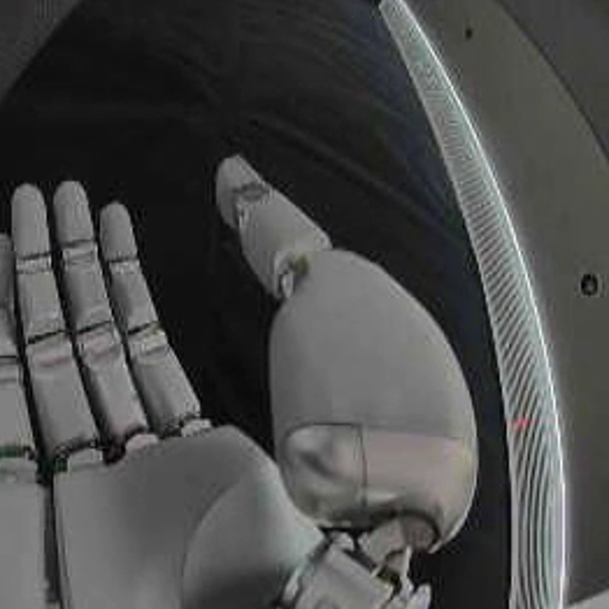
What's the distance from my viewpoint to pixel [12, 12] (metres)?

About 0.156 metres

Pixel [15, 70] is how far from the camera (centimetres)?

About 20.4 centimetres

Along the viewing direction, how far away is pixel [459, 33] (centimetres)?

About 187.3 centimetres

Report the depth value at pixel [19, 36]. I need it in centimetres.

About 18.6 centimetres

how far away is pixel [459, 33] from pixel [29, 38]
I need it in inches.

About 102.5 inches

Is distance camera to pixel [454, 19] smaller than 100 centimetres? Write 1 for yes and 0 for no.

0

